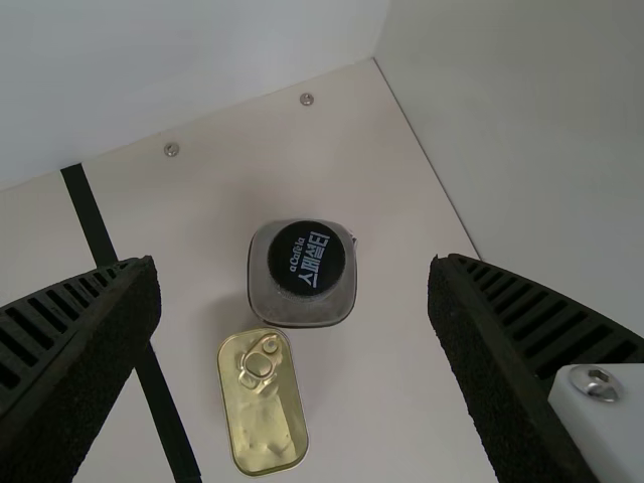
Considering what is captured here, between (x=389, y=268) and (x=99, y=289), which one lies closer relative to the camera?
(x=99, y=289)

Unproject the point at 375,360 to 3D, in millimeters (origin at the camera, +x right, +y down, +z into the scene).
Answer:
(47, 105, 347)

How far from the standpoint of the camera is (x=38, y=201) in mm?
350

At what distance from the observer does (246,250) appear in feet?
1.173

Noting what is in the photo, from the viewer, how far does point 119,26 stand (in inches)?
9.88

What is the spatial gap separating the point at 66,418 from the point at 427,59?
34.9 cm

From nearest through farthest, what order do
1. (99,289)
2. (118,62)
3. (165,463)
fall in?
1. (99,289)
2. (118,62)
3. (165,463)

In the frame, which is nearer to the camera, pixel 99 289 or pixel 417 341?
pixel 99 289

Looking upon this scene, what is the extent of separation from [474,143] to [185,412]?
32.4 cm

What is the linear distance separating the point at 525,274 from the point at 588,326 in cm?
27.9

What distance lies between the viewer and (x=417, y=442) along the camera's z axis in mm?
335

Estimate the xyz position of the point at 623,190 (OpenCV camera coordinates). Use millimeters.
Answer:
(169, -28, 220)

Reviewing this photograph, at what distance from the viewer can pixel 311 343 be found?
0.345 metres

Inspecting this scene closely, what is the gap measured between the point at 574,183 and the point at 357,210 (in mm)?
179

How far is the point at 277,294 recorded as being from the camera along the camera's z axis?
21.4 cm

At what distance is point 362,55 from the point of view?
40.4cm

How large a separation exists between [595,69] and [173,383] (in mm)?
361

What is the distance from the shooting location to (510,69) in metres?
0.257

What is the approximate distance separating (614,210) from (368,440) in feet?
0.820

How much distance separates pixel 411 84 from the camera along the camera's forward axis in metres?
0.370

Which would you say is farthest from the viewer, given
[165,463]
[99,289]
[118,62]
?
[165,463]

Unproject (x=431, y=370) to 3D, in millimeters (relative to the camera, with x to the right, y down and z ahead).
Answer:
(96, 115, 349)

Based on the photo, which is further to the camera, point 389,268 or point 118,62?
point 389,268
